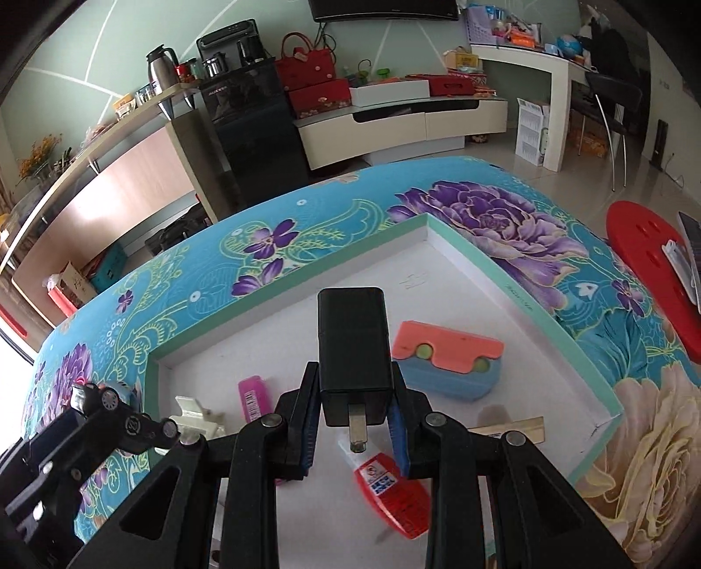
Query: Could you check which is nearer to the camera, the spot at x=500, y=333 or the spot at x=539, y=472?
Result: spot at x=539, y=472
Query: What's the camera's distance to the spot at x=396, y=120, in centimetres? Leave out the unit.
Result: 108.1
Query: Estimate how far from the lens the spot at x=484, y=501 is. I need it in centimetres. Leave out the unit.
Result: 10.7
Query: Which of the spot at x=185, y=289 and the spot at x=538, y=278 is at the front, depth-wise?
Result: spot at x=538, y=278
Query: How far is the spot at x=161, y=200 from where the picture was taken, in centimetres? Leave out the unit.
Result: 108.8
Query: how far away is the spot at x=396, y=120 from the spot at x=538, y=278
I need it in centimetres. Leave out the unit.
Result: 124.0
